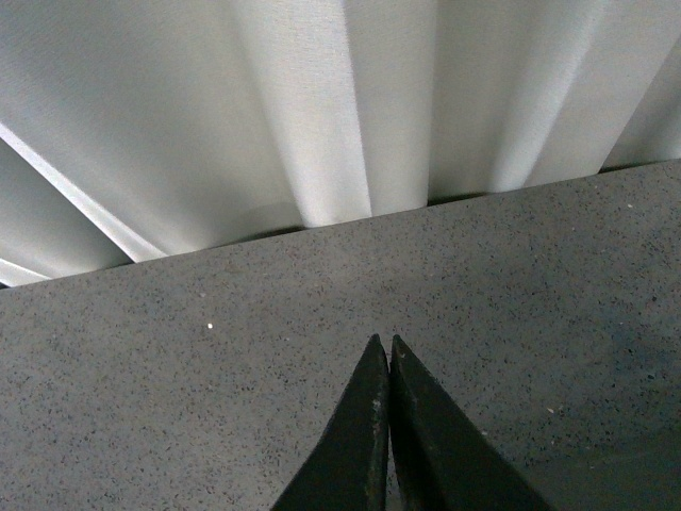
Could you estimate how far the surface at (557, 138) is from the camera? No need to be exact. approx. 0.32 m
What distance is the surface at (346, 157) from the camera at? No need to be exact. approx. 0.30 m
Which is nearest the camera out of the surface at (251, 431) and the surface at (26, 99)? the surface at (26, 99)
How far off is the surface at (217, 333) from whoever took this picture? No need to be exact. approx. 0.35 m
